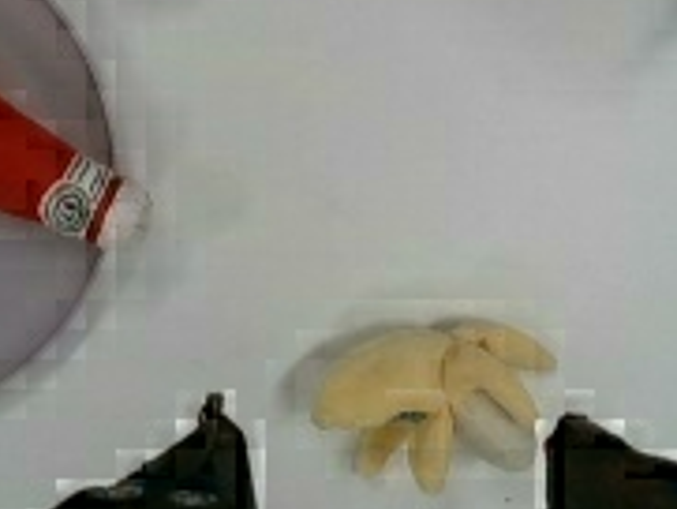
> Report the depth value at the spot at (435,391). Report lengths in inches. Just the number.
22
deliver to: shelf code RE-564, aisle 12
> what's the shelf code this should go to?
the shelf code is RE-564.
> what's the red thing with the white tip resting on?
it's resting on a round, greyish dish, with its tip sticking out past the rim.
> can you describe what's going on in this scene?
a tan toy with several limbs lies on a pale surface, near two dark gripper fingers at the bottom of the view. over on the left, a red item with a white tip and a black and white label sits on a round greyish dish that's partly out of view.
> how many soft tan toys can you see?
there's one soft tan toy.
